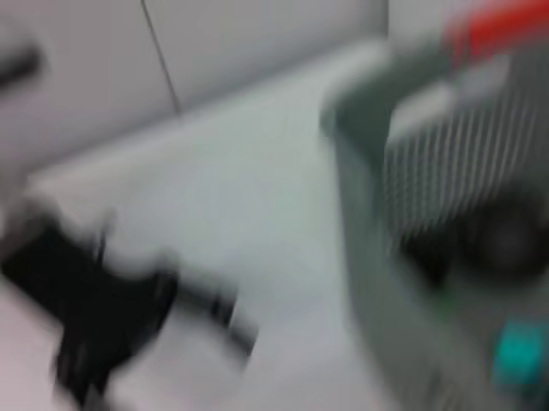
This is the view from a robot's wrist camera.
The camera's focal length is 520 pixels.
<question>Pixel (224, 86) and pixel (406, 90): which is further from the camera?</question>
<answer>Pixel (224, 86)</answer>
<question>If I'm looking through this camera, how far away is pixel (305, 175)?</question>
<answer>613 millimeters</answer>
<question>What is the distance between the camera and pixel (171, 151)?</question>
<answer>676 millimeters</answer>
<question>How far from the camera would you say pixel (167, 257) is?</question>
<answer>551 millimeters</answer>
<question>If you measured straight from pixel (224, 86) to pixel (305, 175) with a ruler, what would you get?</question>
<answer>183 millimeters</answer>
